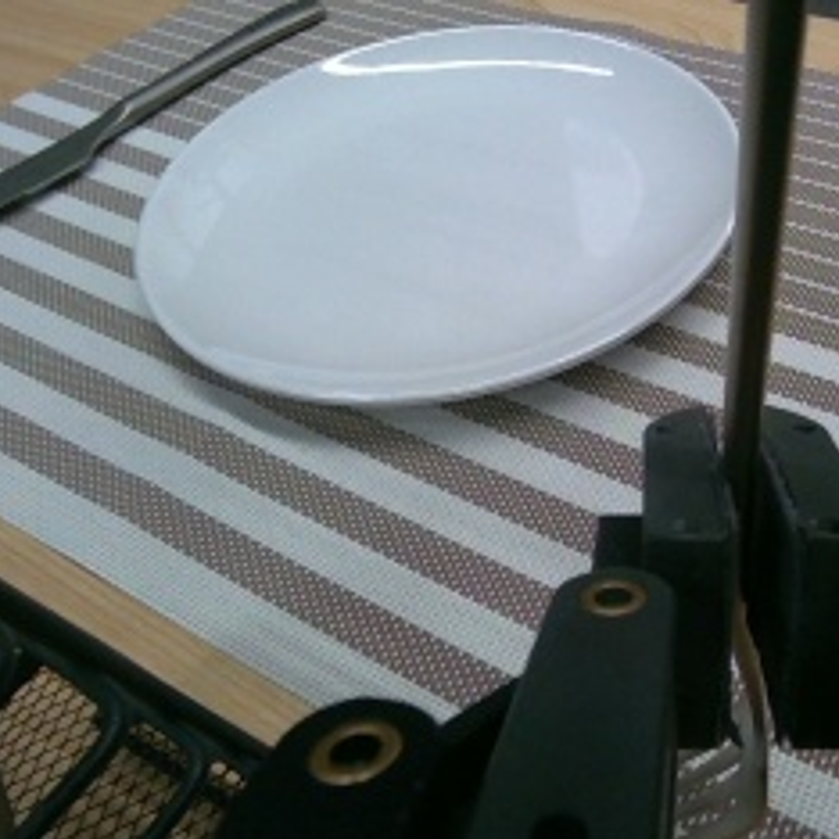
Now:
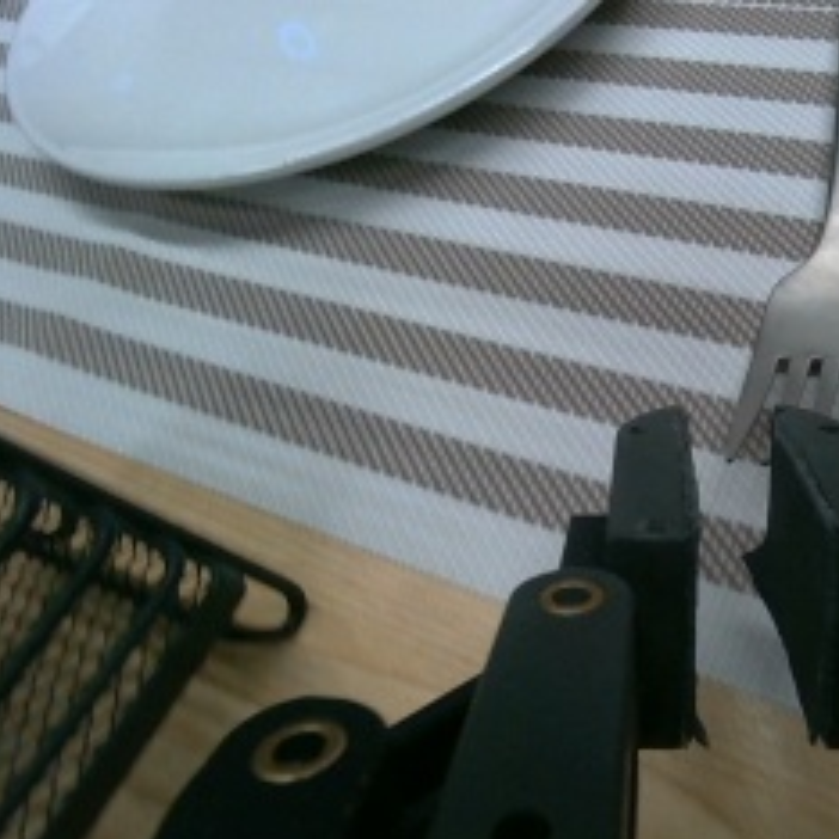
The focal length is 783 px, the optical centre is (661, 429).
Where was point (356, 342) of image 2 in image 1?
[436, 569]
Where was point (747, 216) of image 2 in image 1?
hidden
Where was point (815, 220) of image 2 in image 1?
out of view
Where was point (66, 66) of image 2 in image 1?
[188, 243]
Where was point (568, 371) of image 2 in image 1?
hidden
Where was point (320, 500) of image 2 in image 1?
hidden
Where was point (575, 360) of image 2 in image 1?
hidden
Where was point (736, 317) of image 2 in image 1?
hidden
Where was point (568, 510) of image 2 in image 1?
hidden
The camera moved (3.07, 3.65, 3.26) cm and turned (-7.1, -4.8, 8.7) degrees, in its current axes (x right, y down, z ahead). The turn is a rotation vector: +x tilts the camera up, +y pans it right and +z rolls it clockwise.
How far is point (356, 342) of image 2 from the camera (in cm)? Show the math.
In image 1: (436, 569)
Lens distortion: small
Without the rotation = (436, 569) rotated by (7.1, 4.8, -8.7) degrees = (524, 495)
Shift in x = 524 − 356 = 168 px
Pixels from centre = 524 − 661 = -137 px
Depth = (focal length × move right − pixels from centre × move ahead) / shift = (783 × 3.07 − (-137) × 3.26) / 168 = (2403.81 − (-446.62)) / 168 = 2850.43 / 168 = 17.0 cm
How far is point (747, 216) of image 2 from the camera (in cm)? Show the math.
In image 1: hidden, so can't triangulate
Depth ≈ 16.5 cm
